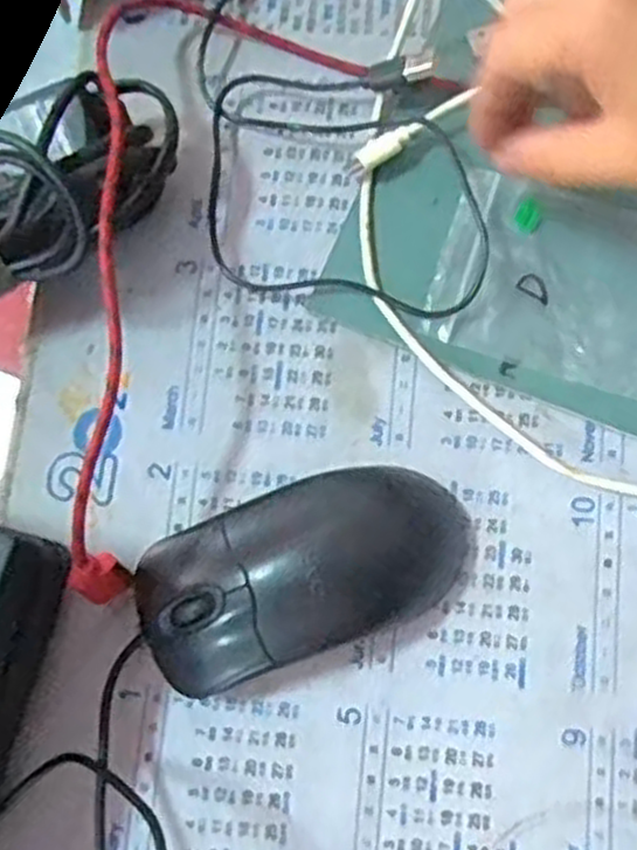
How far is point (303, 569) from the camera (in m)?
0.276
